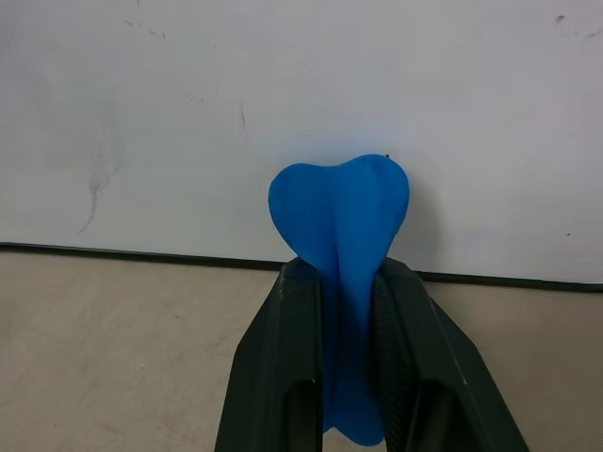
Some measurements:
Q1. Depth of the spot at pixel (461,109) from the viewer? Measure in centimetres. Reply in plain English.
A1. Estimated at 10.4 centimeters.

Q2. Depth of the spot at pixel (358,339) from the viewer? Measure in centimetres. Reply in plain English.
A2. Estimated at 8.2 centimeters.

Q3. Depth of the spot at pixel (116,38) from the viewer? Measure in centimetres. Reply in plain English.
A3. Estimated at 10.5 centimeters.

Q4. Depth of the spot at pixel (101,392) from the viewer? Measure in centimetres. Reply in plain English.
A4. Estimated at 12.5 centimeters.

Q5. Depth of the spot at pixel (180,275) from the viewer? Measure in centimetres. Reply in plain English.
A5. Estimated at 14.6 centimeters.

Q6. Depth of the spot at pixel (412,291) from the viewer? Measure in centimetres. Reply in plain English.
A6. Estimated at 7.4 centimeters.

Q7. what's the real distance the spot at pixel (461,109) to the spot at pixel (358,339)
Measure in centimetres. Reply in plain English.
A7. Roughly 7.0 centimeters.

Q8. Estimate depth: the spot at pixel (497,245). Measure in centimetres. Reply in plain English.
A8. It's about 12.1 centimeters away.

